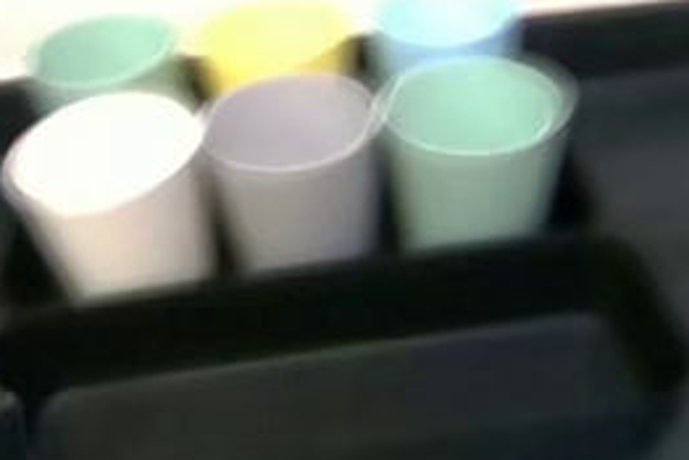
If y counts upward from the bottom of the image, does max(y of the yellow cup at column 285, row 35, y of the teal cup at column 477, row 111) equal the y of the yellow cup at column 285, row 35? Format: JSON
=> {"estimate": "yes"}
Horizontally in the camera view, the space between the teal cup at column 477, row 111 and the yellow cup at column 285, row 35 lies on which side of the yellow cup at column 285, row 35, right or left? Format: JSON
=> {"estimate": "right"}
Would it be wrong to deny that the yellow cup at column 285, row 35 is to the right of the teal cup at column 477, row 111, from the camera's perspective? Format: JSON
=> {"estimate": "no"}
